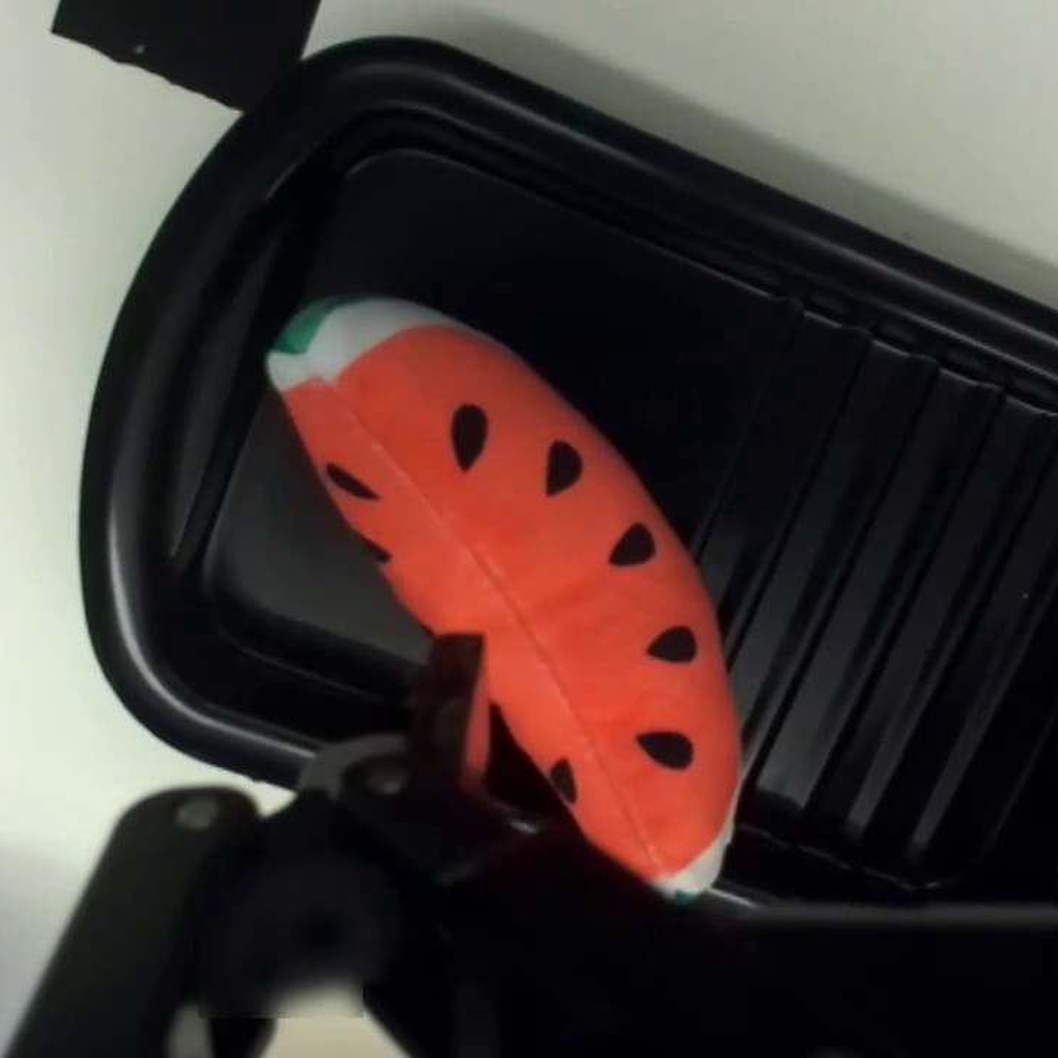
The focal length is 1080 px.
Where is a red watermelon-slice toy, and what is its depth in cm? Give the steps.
Position in the image: (501, 557)
Edge pixels: (329, 303), (734, 809)
Apparent size = √((734 − 329)² + (809 − 303)²) = 648 px
Real size ≈ 12.5 cm
Depth = focal length × real size / apparent size = 1080 × 12.5 / 648 = 20.8 cm
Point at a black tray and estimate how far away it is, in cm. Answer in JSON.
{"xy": [911, 515], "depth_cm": 25.5}
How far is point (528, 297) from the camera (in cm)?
24.1
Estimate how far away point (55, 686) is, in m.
0.25
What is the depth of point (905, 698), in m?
0.26
